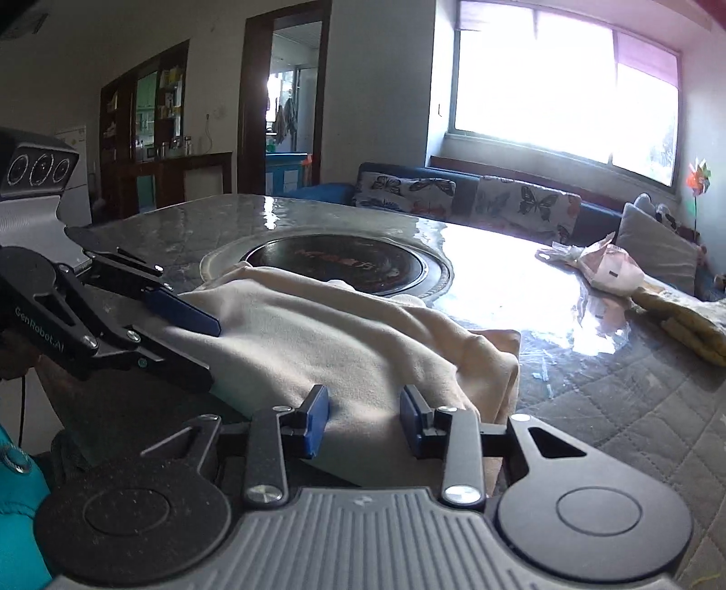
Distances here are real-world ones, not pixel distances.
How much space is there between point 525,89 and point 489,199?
1391 mm

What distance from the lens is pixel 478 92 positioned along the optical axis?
2.263 m

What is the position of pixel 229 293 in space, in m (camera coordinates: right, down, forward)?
(-0.098, -0.015, 0.235)

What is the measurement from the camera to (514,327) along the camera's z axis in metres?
0.294

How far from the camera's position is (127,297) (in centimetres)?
19.0

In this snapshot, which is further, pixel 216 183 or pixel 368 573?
pixel 216 183

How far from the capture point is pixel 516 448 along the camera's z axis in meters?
0.069

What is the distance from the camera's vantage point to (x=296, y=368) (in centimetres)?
16.7

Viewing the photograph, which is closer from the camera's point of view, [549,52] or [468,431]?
[468,431]

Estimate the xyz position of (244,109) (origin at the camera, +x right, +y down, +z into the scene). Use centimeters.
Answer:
(-101.6, -176.0, 238.0)

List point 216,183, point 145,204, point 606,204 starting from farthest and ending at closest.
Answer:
point 145,204 → point 216,183 → point 606,204

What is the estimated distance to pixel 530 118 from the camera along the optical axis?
218.1 cm

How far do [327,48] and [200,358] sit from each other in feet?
8.637

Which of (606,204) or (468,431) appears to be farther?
(606,204)

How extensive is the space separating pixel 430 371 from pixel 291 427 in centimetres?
9.1

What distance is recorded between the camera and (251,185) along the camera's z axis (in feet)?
9.132

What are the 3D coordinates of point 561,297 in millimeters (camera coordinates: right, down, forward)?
(248, -21, 371)

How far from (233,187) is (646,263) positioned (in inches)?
126.11

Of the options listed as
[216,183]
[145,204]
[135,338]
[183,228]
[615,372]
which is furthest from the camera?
[145,204]

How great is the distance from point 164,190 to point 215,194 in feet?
1.671

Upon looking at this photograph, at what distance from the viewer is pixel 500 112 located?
2.264 metres

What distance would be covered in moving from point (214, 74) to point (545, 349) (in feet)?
11.143

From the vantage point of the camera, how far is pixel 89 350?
0.106m
